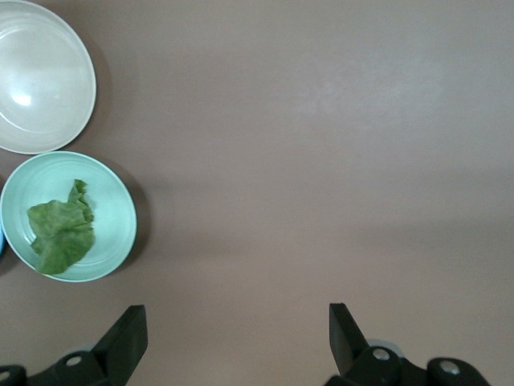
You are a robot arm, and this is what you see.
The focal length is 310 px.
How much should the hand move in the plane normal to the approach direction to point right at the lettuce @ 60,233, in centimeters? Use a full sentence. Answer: The in-plane displacement from the gripper axis to the lettuce @ 60,233 amounts to 27.6 cm to the left and 3.1 cm down.
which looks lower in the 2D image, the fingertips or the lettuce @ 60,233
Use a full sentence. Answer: In the 2D image, the fingertips appear lower than the lettuce @ 60,233.
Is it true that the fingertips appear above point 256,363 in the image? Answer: Yes.
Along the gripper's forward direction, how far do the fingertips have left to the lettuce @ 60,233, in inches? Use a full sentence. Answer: The along-axis distance from the fingertips to the lettuce @ 60,233 works out to 11.3 in.
